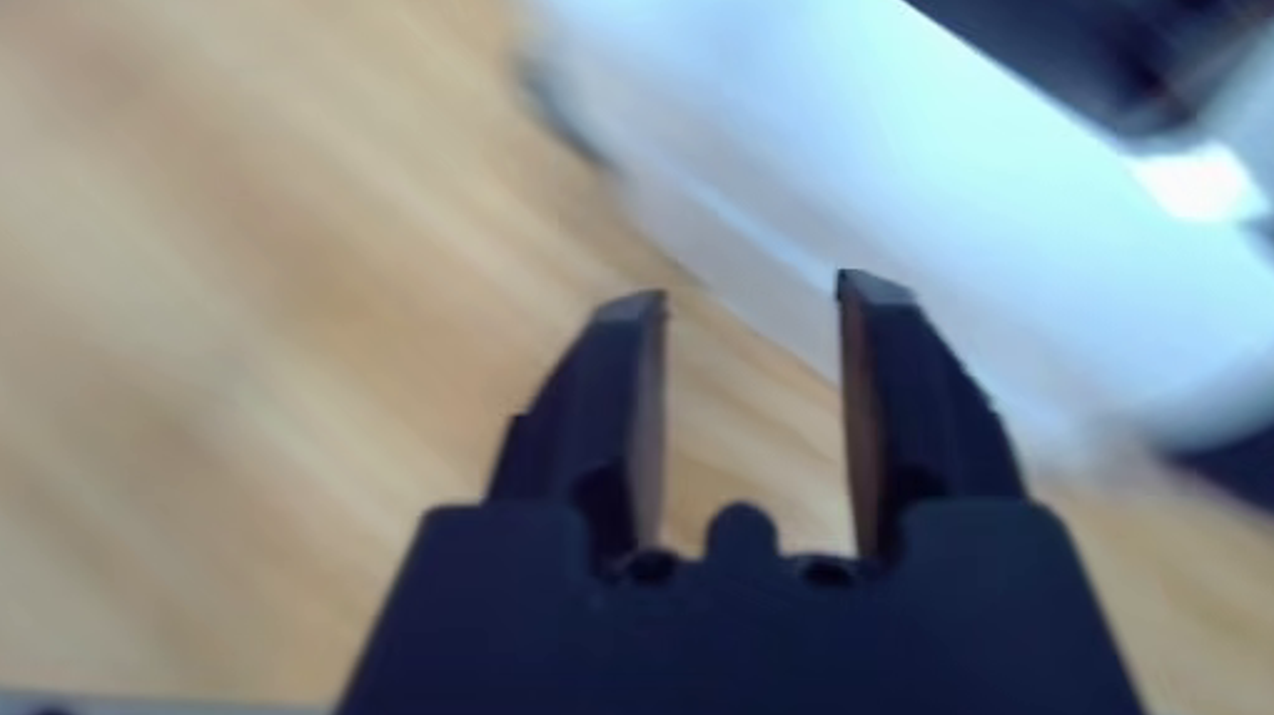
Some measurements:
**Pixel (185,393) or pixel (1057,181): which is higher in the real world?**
Pixel (1057,181)

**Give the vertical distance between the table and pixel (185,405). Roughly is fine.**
0.00 m

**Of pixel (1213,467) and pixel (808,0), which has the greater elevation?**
Pixel (808,0)

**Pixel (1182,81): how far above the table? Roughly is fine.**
0.22 m

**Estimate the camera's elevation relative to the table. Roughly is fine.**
0.34 m

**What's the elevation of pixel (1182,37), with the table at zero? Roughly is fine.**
0.22 m

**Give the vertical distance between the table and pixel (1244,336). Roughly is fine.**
0.21 m

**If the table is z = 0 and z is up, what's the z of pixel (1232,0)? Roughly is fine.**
0.22 m

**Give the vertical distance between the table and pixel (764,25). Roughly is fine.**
0.20 m

